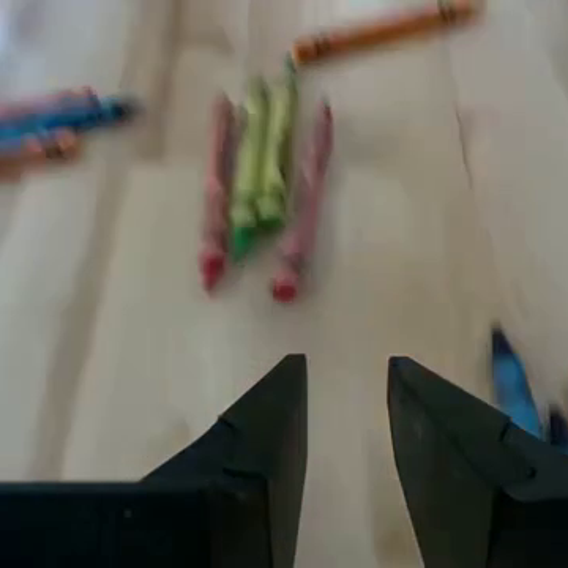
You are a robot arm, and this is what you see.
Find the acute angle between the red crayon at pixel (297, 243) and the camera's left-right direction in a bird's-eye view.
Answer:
77 deg
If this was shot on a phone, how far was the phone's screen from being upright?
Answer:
57 deg
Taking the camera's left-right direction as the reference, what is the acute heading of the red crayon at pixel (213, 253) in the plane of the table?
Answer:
89 deg
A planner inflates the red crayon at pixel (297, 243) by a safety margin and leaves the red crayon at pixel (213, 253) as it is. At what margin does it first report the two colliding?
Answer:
2 cm
